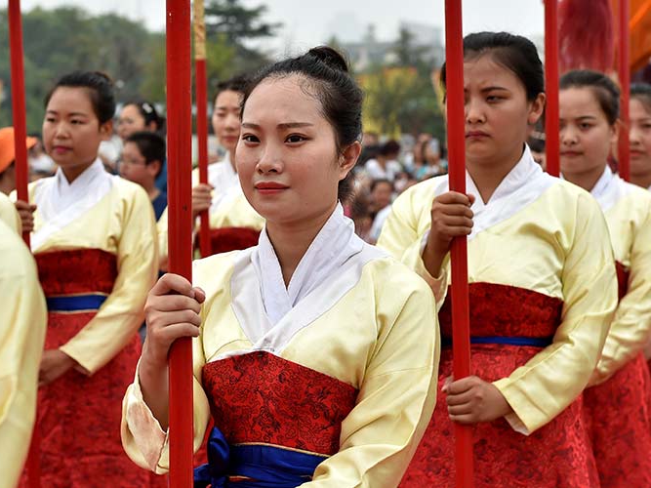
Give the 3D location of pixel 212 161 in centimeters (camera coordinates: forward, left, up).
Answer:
(753, 69, 50)

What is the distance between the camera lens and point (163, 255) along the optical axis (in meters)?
4.59

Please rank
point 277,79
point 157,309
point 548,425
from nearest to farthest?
point 157,309, point 277,79, point 548,425

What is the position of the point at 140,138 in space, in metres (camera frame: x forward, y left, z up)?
(5.28, 0.80, 0.46)

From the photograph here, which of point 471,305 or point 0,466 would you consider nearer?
point 0,466

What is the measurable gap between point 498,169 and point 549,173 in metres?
0.25

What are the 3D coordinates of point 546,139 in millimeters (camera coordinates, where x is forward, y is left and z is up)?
(2884, -514, 244)

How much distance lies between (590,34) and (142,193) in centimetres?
212

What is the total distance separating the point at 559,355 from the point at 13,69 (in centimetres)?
134

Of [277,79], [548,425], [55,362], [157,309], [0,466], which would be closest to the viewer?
[0,466]

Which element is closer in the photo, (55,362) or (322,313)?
(322,313)

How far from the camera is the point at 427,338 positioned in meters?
2.03

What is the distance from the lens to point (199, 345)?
2.08 m

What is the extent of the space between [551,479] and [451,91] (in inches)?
36.8

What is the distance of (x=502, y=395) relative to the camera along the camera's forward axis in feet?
8.37

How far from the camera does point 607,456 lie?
329cm

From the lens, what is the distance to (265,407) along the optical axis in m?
1.99

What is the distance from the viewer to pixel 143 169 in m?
5.30

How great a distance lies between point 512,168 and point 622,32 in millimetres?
1333

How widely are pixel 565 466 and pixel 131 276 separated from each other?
1477 millimetres

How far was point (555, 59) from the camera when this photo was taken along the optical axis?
9.27 feet

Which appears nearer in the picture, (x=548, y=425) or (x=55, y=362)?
(x=548, y=425)

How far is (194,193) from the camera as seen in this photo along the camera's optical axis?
13.1 ft
